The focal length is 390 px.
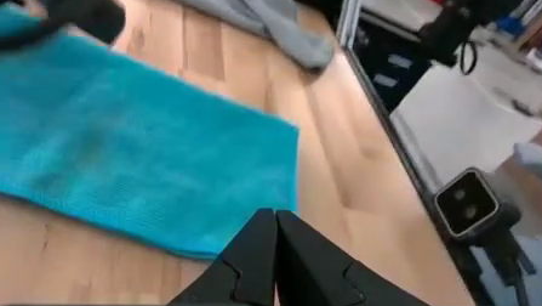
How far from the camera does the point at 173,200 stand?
23.0 centimetres

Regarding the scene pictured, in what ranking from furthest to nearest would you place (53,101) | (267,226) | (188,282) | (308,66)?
1. (308,66)
2. (53,101)
3. (188,282)
4. (267,226)

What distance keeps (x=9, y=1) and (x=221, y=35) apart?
0.244 metres

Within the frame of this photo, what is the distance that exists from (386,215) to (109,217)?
215 millimetres

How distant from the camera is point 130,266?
189 mm

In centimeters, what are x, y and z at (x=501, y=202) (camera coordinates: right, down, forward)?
(16.9, 3.6, 29.8)

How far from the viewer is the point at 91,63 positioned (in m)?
0.280

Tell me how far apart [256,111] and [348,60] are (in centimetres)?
25.5

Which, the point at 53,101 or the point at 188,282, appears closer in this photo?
the point at 188,282

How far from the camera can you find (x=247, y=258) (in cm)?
7.3

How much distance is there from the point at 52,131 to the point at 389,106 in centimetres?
66.7

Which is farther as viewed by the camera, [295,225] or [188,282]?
[188,282]

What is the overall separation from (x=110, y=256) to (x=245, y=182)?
10.7 centimetres

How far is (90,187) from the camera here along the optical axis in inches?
8.21

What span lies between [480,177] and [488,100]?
4083mm

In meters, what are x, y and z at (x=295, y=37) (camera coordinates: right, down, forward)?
(0.027, -0.136, 0.466)

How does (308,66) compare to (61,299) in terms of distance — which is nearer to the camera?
(61,299)

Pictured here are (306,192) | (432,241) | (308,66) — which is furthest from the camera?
(308,66)

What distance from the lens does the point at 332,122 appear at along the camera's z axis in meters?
0.394

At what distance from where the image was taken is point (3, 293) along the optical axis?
0.153 metres

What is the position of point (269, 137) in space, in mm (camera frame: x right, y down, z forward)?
(-2, -12, 319)

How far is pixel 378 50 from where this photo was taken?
70.7cm

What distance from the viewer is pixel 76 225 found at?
0.191m
